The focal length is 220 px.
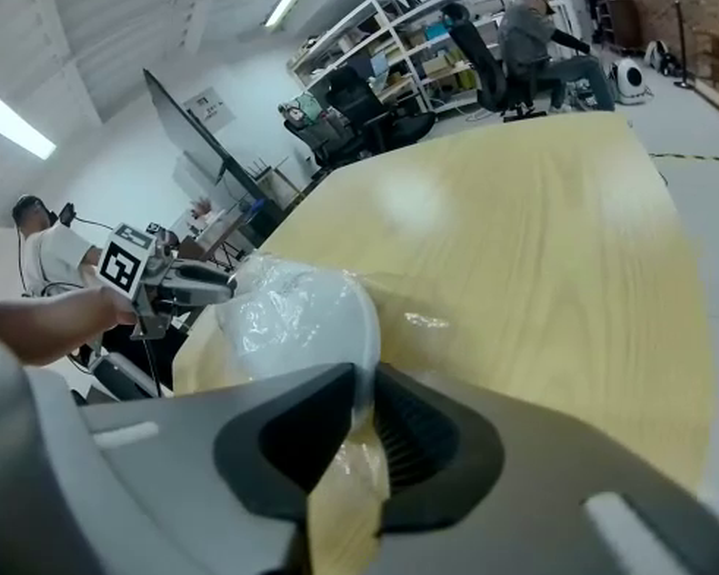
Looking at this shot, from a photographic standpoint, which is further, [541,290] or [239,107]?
[239,107]

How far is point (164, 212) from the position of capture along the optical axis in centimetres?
206.2

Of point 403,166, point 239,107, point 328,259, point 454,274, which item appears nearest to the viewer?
point 454,274

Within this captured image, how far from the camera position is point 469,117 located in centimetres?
194.3

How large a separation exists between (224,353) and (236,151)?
3159 mm

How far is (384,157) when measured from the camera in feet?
1.351

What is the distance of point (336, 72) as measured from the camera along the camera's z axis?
1256 millimetres

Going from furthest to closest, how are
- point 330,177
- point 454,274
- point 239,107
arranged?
point 239,107 > point 330,177 > point 454,274

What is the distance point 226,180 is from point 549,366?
106.50 inches

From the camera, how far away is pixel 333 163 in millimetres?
1871

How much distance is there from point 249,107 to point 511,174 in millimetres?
3593

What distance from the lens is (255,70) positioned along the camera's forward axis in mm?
2140

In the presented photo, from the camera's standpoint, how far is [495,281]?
0.462ft

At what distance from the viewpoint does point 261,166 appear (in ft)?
8.667

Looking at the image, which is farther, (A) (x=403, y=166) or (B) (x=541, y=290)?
(A) (x=403, y=166)

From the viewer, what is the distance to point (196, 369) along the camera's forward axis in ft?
1.004

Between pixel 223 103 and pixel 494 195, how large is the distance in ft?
11.582

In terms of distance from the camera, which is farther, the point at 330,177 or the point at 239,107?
the point at 239,107

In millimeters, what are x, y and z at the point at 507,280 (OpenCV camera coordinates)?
(102, -3, 136)

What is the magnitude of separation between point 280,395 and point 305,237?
1.049 ft

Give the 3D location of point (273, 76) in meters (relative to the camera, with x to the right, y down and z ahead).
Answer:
(-1.375, -3.142, 2.340)

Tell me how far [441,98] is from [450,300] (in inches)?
130.66

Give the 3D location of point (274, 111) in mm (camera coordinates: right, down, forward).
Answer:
(-1304, -2556, 2550)
